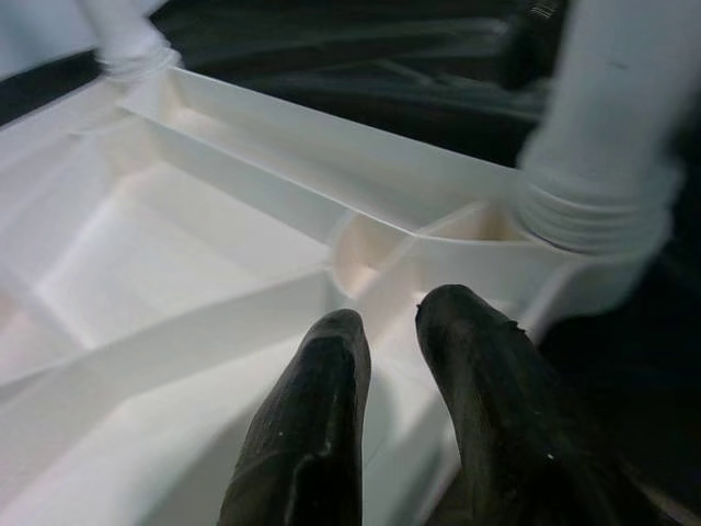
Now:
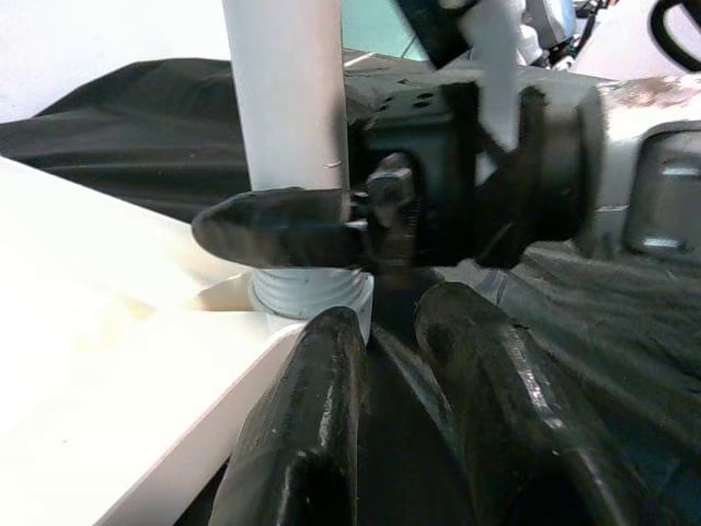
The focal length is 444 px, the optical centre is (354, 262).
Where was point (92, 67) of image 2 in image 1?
out of view
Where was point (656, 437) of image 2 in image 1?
out of view
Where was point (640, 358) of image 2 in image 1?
out of view
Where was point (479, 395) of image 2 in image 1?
on the gripper
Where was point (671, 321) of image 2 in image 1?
out of view
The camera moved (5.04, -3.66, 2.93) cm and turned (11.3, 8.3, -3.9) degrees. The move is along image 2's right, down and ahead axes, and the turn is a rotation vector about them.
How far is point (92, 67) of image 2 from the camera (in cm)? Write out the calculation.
Same point in image 1: out of view, so can't triangulate
Estimated depth ≈ 46.6 cm
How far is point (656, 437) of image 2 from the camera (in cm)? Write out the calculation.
Same point in image 1: out of view, so can't triangulate
Estimated depth ≈ 15.0 cm
